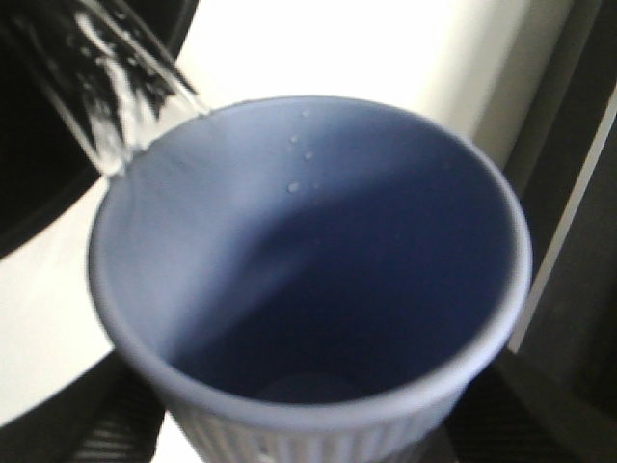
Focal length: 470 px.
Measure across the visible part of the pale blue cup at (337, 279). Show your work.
True size ≈ 8.8 cm
Opposite edges: (90, 279), (529, 279)
Size in the image = 529 − 90 = 439 px
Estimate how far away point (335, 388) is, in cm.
17.3
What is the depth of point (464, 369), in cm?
6.7
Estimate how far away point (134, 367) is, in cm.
6.7
